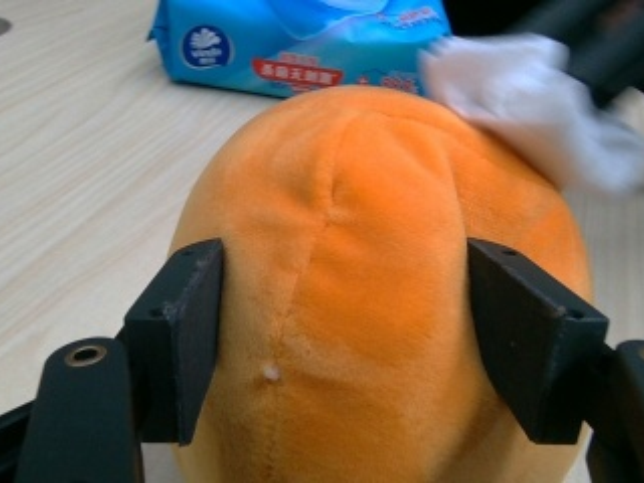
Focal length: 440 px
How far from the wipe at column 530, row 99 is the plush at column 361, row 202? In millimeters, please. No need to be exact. 59 mm
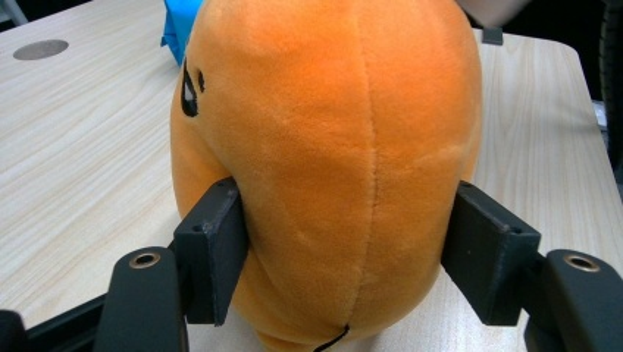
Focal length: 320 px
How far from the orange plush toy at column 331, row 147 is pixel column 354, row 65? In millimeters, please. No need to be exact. 17 mm
